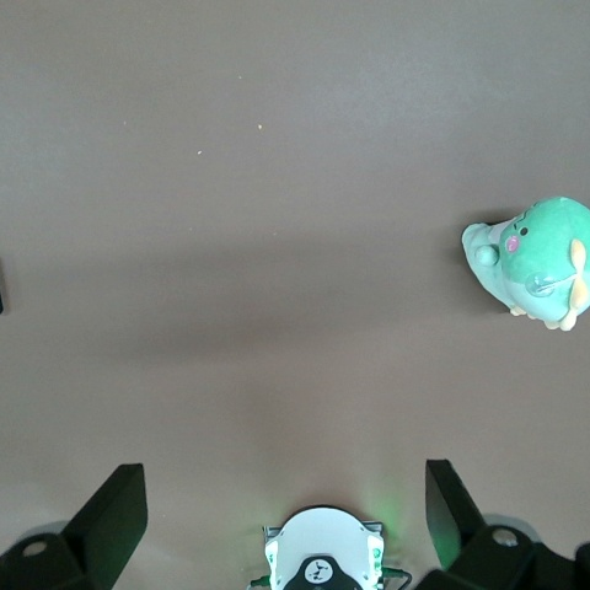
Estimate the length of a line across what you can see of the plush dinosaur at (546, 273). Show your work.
True span ≈ 12.6 cm
Endpoints: (525, 211), (565, 329)
Span in the image = √((565 − 525)² + (329 − 211)²) = 125 px
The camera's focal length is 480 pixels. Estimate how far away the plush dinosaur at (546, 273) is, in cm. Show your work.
Distance = focal length × true span / span in the image = 480 × 12.6 / 125 = 48.4 cm
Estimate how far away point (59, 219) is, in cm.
62.5
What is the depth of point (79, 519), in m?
0.115
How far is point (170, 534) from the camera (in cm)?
76.3
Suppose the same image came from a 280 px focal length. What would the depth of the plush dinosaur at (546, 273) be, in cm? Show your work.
Distance = focal length × true span / span in the image = 280 × 12.6 / 125 = 28.2 cm
